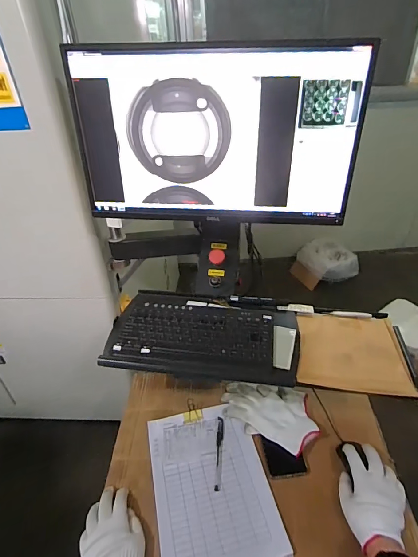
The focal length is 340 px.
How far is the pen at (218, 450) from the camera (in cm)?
69.9
